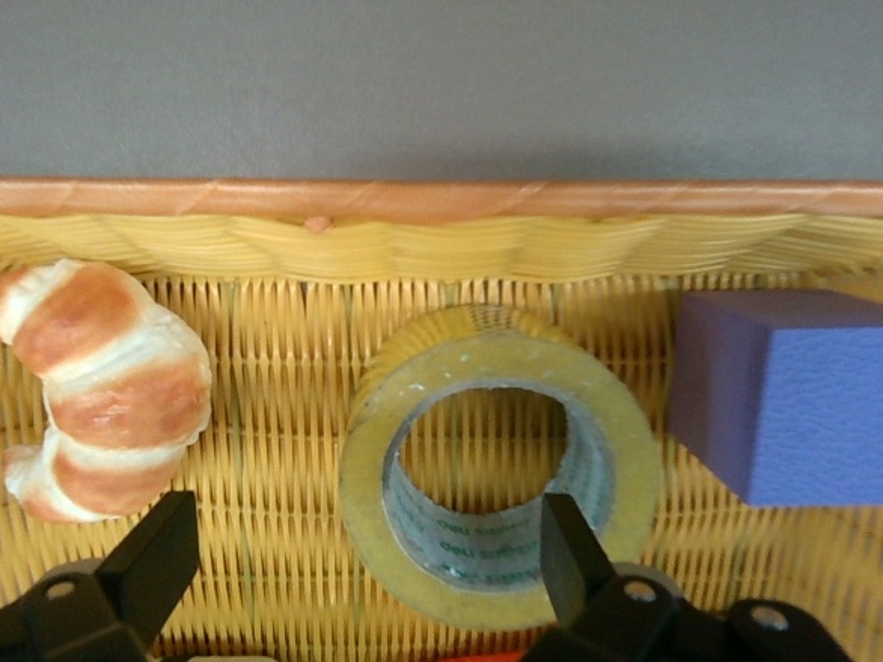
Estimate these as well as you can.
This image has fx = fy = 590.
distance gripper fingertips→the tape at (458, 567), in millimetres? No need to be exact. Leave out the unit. 71
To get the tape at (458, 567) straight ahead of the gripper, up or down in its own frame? down
